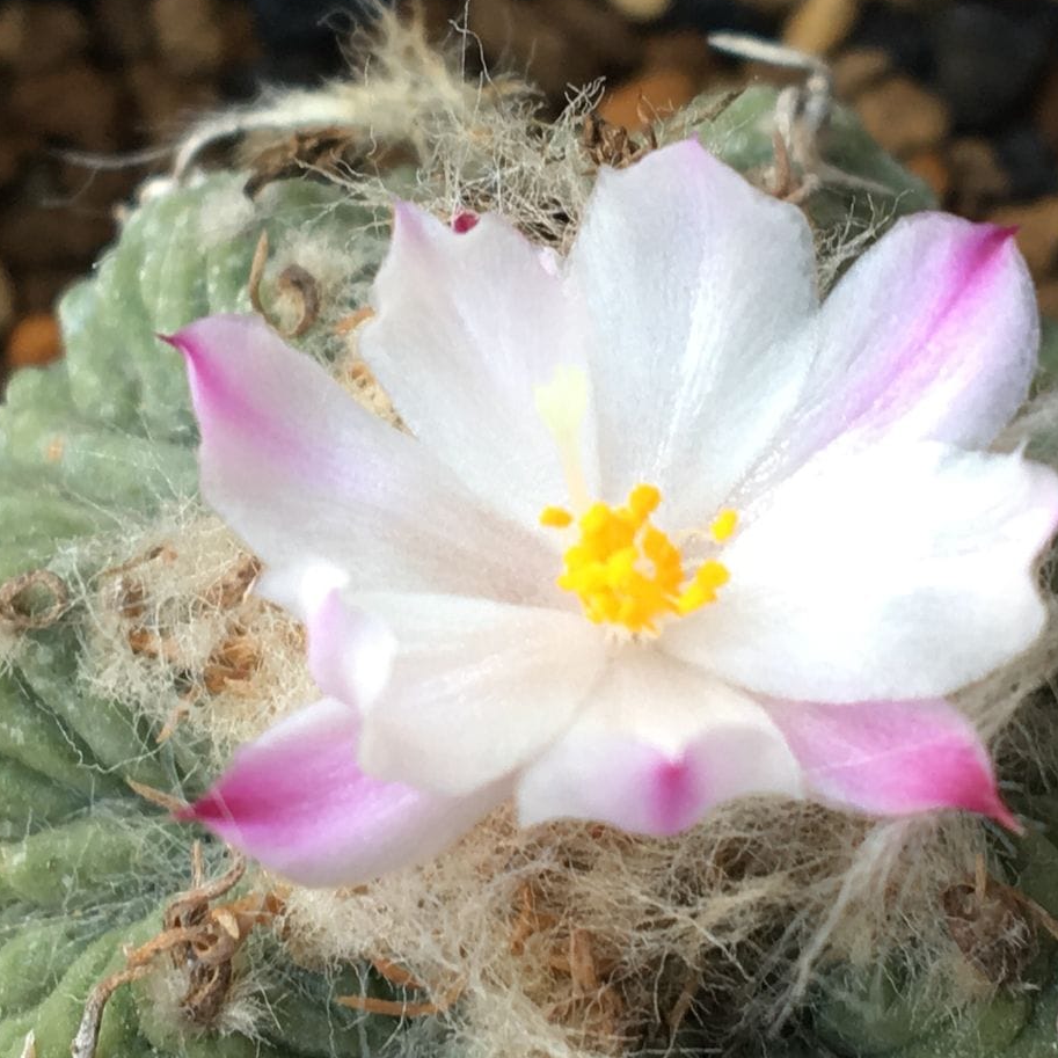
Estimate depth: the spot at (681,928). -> around 2.9 in
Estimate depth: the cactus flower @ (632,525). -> around 2.8 in
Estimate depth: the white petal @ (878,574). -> around 2.8 in
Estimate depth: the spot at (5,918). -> around 3.1 in
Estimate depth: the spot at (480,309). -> around 2.8 in
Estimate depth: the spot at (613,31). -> around 4.6 in
